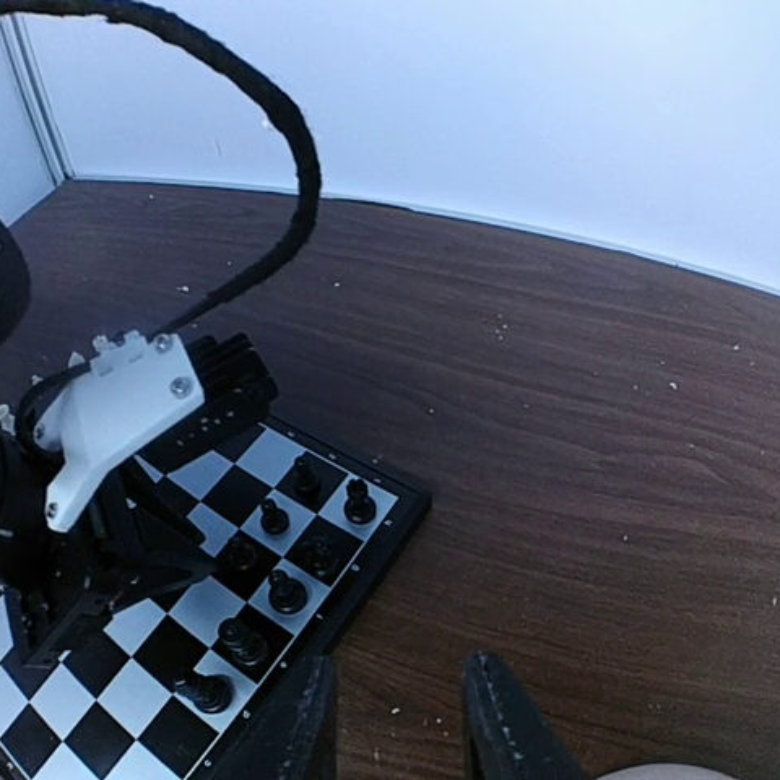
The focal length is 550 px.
[INFO] vertical fingertip jog to the board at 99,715 in wrist frame: down 15.4 cm
[INFO] camera depth of the board: 21.9 cm
[INFO] L/R of the black pawn at 359,507 w.r.t. gripper: left
[INFO] end effector to the black pawn at 359,507 axial: 18.2 cm
